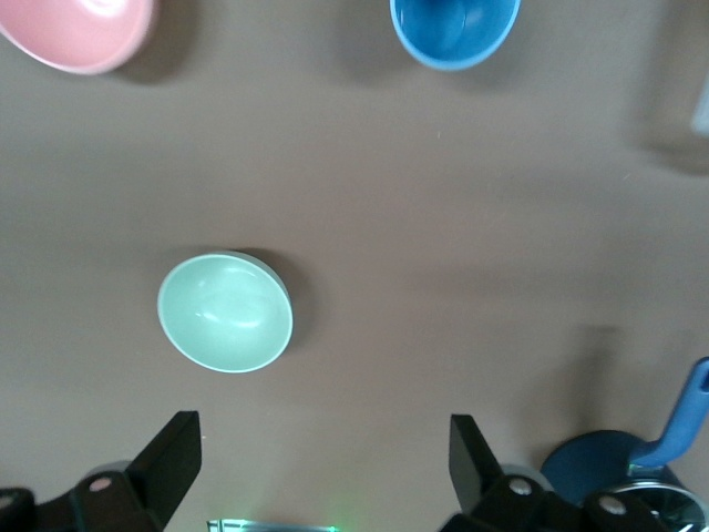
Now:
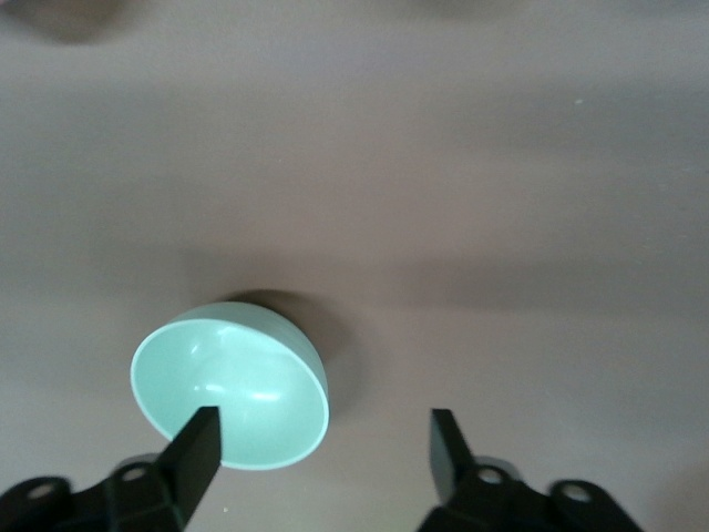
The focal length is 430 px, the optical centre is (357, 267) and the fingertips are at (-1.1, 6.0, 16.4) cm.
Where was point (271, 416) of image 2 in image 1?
[248, 338]
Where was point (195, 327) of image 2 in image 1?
[211, 263]
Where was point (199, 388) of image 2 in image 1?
[200, 315]
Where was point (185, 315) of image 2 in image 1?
[206, 254]
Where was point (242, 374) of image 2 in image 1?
[231, 308]
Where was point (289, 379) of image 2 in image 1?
[264, 312]
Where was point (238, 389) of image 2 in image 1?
[228, 320]
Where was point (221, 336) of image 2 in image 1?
[221, 277]
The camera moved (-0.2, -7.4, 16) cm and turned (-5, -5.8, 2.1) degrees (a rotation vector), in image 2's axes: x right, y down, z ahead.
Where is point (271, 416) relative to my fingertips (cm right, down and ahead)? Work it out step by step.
Same point in image 1: (248, 338)
Lens distortion: small
Corrected for the turn = (248, 338) rotated by (5, 5.8, -2.1) degrees = (296, 302)
Shift in y = 302 - 416 = -114 px
Pixels from centre = 302 - 267 = 35 px
Depth = (focal length × move down - pixels from centre × move ahead) / shift = (430 × (-7.4) - 35 × 16) / (-114) = (-3182 - 560) / (-114) = -3742 / (-114) = 32.8 cm
Right of the camera = (x - centre x) × depth / focal length = (271 - 357) × 32.8 / 430 = -6.6 cm
Down from the camera = (y - centre y) × depth / focal length = (416 - 267) × 32.8 / 430 = 11.4 cm
Offset = (right, down, depth) - fingertips = (-6.6, 11.4, 32.8) - (-1.1, 6.0, 16.4) = (-5.5, 5.4, 16.4) cm
Between the fingers? no
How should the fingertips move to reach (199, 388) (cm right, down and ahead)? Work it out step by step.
Same point in image 1: (200, 315)
Lens distortion: small
Corrected for the turn = (200, 315) rotated by (5, 5.8, -2.1) degrees = (250, 281)
Shift in y = 281 - 388 = -107 px
Pixels from centre = 281 - 267 = 14 px
Depth = (focal length × move down - pixels from centre × move ahead) / shift = (430 × (-7.4) - 14 × 16) / (-107) = (-3182 - 224) / (-107) = -3406 / (-107) = 31.8 cm
Right of the camera = (x - centre x) × depth / focal length = (199 - 357) × 31.8 / 430 = -11.7 cm
Down from the camera = (y - centre y) × depth / focal length = (388 - 267) × 31.8 / 430 = 8.9 cm
Offset = (right, down, depth) - fingertips = (-11.7, 8.9, 31.8) - (-1.1, 6.0, 16.4) = (-10.6, 2.9, 15.4) cm
Between the fingers? no
